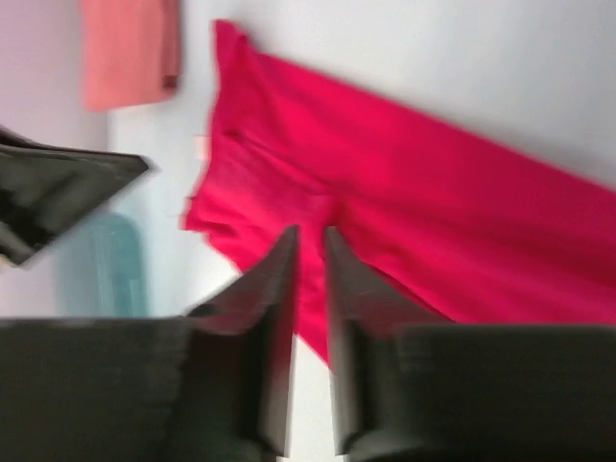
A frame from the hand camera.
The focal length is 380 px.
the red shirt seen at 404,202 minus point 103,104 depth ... -33.7 cm.
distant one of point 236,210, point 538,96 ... Point 236,210.
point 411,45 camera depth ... 26.2 cm.
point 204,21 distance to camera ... 44.9 cm.
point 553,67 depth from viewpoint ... 20.2 cm.
